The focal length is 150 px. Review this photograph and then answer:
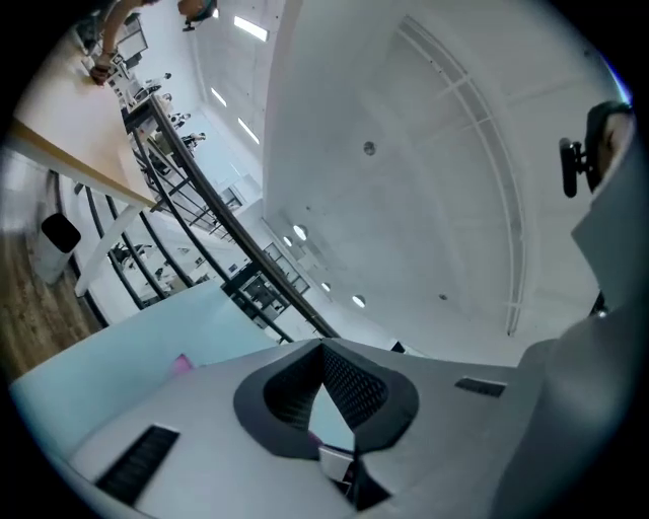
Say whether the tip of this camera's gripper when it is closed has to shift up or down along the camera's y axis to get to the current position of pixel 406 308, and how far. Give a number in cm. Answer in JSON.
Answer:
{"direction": "down", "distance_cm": 133.4}

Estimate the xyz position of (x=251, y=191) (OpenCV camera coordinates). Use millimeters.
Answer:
(-2470, -2373, 4723)

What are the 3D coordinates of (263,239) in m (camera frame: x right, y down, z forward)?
(-2.885, -0.967, 6.948)

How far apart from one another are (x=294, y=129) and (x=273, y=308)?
685.1 centimetres

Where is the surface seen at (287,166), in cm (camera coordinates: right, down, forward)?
(-82.1, -210.0, 308.6)

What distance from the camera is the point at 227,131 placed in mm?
3665

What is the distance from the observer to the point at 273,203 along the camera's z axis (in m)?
5.050

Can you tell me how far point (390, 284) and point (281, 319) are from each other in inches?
196.46

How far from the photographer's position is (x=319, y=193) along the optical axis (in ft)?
12.481

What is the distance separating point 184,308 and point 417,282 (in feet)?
12.921

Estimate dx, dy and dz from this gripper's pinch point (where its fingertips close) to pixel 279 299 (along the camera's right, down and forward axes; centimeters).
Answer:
(-208.8, 178.7, 675.6)

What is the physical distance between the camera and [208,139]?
3433mm

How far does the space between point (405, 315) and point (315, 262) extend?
13.348 feet

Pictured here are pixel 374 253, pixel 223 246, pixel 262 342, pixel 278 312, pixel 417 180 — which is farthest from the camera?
pixel 278 312

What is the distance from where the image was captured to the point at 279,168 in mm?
3045

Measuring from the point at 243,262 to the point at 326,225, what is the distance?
4.708m

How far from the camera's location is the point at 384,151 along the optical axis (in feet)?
7.034

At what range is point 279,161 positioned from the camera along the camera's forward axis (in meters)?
2.772

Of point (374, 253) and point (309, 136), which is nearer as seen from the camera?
point (309, 136)

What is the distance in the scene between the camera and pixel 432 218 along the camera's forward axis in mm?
2302

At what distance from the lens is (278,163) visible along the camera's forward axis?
2.827 metres

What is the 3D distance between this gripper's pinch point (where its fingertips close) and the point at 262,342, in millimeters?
677

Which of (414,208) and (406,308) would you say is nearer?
(414,208)

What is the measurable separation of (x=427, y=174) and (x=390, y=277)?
2.629m

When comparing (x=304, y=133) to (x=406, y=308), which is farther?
(x=406, y=308)

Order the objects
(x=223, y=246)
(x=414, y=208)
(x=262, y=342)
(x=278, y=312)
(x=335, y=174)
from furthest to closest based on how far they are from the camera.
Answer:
1. (x=278, y=312)
2. (x=223, y=246)
3. (x=335, y=174)
4. (x=414, y=208)
5. (x=262, y=342)

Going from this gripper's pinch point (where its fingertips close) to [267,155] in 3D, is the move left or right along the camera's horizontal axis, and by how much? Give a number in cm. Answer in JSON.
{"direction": "left", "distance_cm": 107.8}
